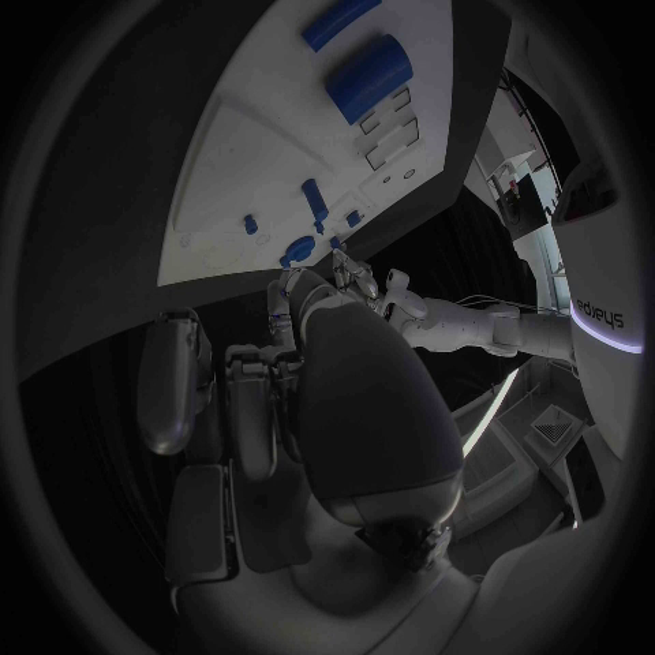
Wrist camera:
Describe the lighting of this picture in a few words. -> Dim, with dark edges
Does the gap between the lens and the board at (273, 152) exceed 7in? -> No
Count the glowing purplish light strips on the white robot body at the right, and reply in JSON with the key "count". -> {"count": 1}
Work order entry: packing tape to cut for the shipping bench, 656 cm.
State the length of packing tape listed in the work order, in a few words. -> 656 cm
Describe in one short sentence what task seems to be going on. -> A robot seems to be handling small blue parts on a pale surface.
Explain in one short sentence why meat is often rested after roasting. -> Resting lets the juices settle so that less liquid runs out when the meat is cut.
